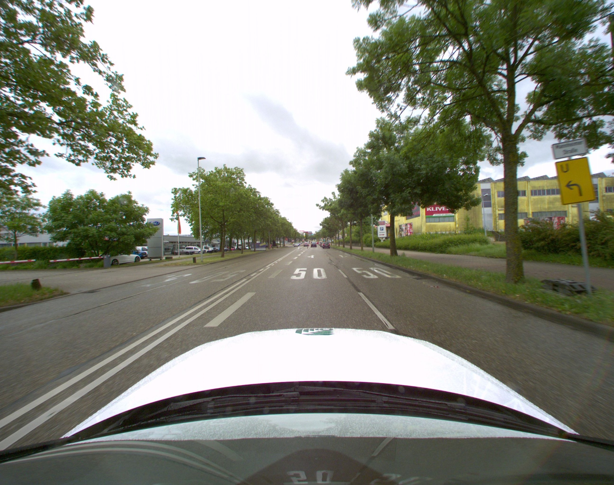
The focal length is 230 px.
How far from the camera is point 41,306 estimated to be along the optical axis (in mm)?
7265

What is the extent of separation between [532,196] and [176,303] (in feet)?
202

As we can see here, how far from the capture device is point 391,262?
47.8 feet

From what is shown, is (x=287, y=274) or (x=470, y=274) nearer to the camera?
(x=470, y=274)

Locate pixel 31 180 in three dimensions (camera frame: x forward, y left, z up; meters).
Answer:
(9.02, 10.98, 2.34)

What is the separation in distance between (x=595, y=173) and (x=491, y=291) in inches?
2732

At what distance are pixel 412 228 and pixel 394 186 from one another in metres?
36.7

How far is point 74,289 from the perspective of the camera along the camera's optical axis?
10.1m

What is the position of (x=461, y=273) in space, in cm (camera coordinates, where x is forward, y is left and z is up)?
(812, -530, -113)

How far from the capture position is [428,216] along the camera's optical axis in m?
45.5

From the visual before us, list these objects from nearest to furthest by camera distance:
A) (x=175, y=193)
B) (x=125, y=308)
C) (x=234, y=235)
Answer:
(x=125, y=308)
(x=175, y=193)
(x=234, y=235)

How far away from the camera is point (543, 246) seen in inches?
467

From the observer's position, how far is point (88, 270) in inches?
690

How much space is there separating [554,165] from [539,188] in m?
58.2

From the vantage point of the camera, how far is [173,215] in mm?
27968

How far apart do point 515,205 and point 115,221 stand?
26487 mm

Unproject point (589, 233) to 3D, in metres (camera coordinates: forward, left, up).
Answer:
(10.38, -12.57, 0.36)

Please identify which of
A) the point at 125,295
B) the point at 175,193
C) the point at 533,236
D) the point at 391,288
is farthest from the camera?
the point at 175,193

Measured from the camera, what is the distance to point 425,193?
1367cm

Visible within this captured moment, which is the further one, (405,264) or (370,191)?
(370,191)

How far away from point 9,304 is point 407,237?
1339 inches

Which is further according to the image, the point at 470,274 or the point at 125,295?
the point at 125,295

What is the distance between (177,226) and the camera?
31.0 metres
